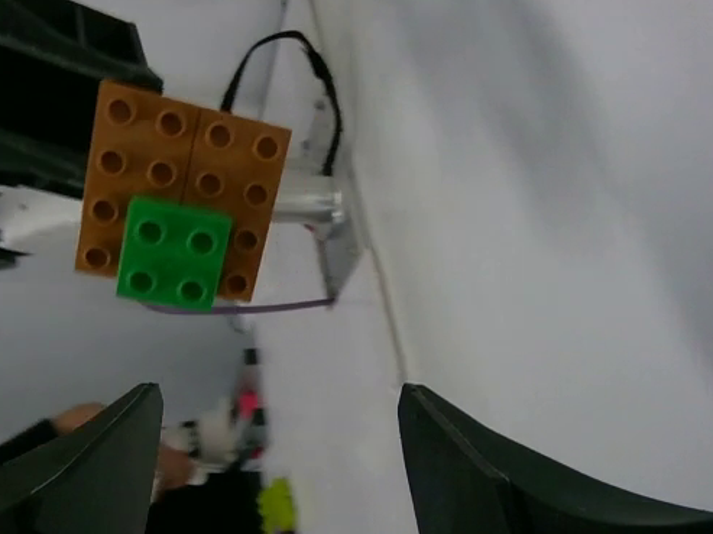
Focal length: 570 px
The gap between the jaw tips and the green brick near (175, 243) is about 6 cm.
